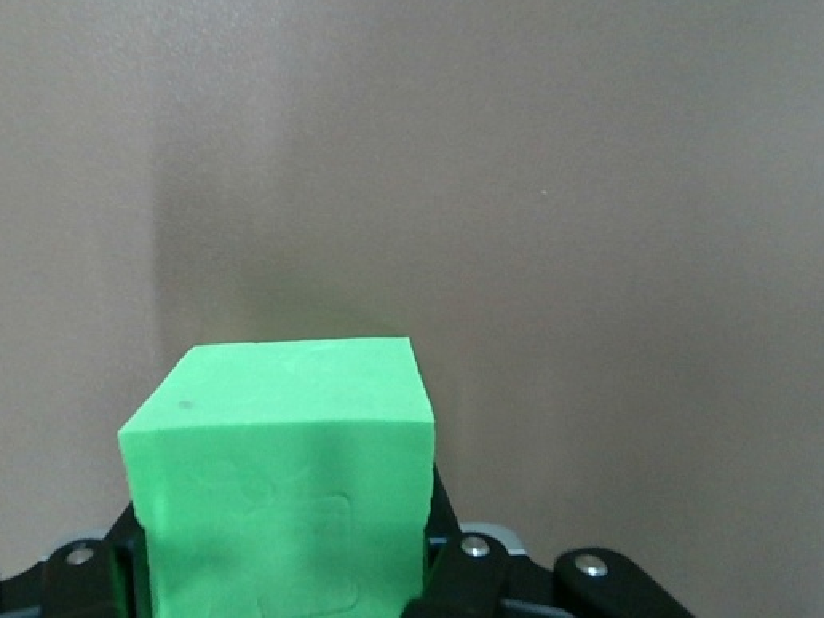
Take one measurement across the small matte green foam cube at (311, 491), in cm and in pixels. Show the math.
Actual size ≈ 5.7 cm
Endpoints: (133, 498), (430, 488)
Size in pixels = √((430 − 133)² + (498 − 488)²) = 297 px
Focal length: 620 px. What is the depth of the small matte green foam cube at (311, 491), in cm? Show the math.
Distance from the camera = focal length × actual size / size in pixels = 620 × 5.7 / 297 = 11.9 cm
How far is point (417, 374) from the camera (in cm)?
14.3
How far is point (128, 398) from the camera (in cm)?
18.1
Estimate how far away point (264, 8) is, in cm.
16.1
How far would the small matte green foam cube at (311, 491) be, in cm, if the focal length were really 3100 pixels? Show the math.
Distance from the camera = focal length × actual size / size in pixels = 3100 × 5.7 / 297 = 59.5 cm
